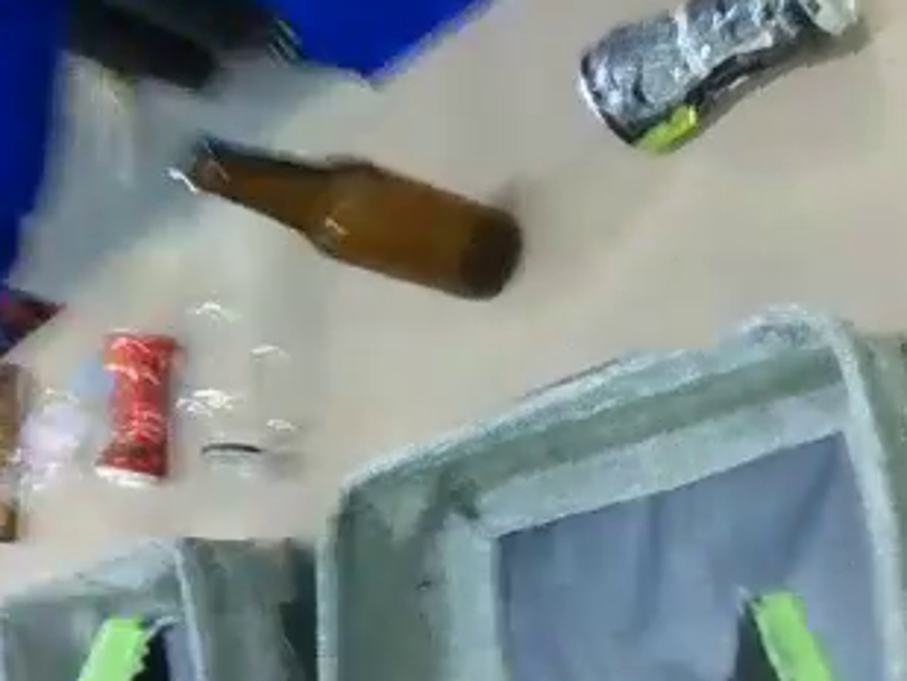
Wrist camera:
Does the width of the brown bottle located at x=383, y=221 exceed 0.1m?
no

